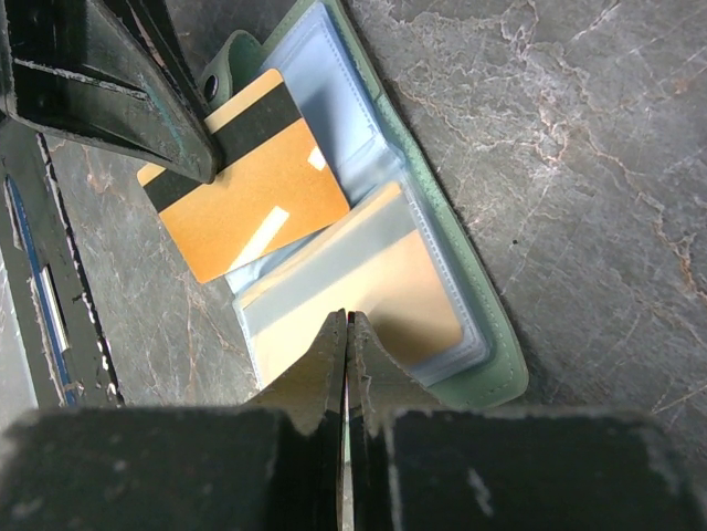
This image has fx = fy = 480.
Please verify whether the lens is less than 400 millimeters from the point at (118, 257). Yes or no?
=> yes
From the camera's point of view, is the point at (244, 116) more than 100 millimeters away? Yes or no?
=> yes
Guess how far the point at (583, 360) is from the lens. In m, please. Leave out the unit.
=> 0.123
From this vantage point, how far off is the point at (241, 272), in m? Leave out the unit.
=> 0.195
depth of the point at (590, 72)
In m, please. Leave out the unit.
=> 0.121
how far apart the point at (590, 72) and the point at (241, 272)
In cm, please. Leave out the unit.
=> 14.0
